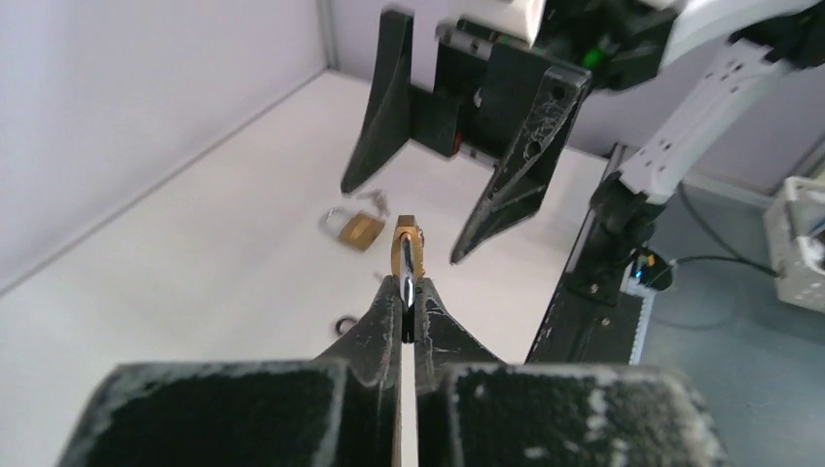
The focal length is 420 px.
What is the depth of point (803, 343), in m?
0.571
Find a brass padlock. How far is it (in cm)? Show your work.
Position in the image: (359, 233)
Endpoints: (343, 243), (359, 211)
Size in pixels = √((359 - 343)² + (243 - 211)²) = 36 px
True size ≈ 6.2 cm
Distance from the camera = focal length · true size / size in pixels = 420 · 6.2 / 36 = 72.3 cm
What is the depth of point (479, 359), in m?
0.076
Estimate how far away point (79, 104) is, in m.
0.629
